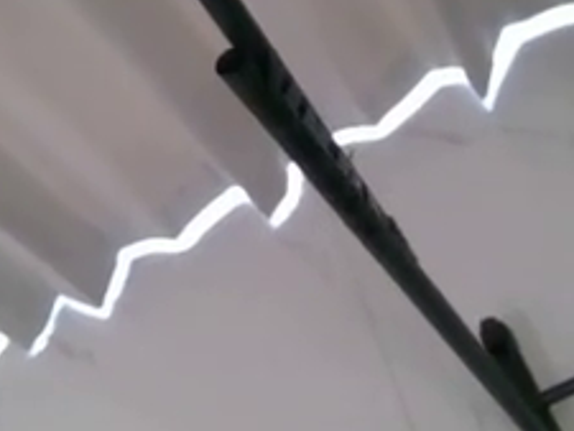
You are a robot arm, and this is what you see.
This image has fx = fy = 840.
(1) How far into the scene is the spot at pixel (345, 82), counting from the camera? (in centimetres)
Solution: ~136.5 cm.
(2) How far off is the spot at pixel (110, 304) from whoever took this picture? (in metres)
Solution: ~1.493 m.
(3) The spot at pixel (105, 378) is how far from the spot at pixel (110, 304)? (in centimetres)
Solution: ~14.8 cm.
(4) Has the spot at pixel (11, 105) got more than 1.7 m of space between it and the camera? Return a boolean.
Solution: False
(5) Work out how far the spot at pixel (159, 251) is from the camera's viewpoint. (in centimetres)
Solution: ~151.0 cm.
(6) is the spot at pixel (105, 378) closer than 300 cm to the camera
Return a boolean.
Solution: True
